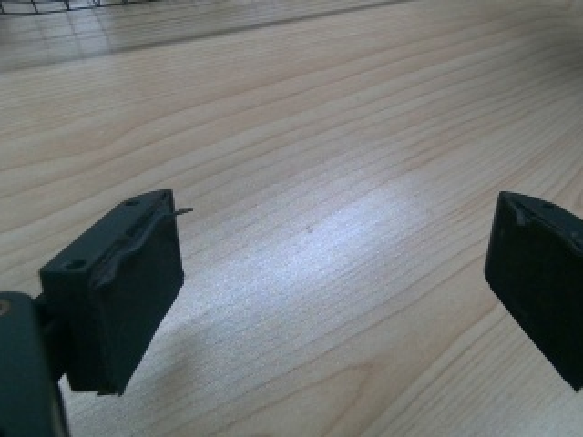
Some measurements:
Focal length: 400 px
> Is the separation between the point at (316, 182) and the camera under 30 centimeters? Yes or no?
Yes.
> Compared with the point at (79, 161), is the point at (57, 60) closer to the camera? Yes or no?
No.
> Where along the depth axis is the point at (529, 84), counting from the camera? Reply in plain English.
The camera is 23.8 centimeters from the point at (529, 84).
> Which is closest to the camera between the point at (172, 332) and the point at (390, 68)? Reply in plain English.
Looks like the point at (172, 332).
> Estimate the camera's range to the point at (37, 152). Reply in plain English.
15.4 centimeters or so.
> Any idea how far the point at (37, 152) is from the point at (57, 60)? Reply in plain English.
Close to 5.2 centimeters.
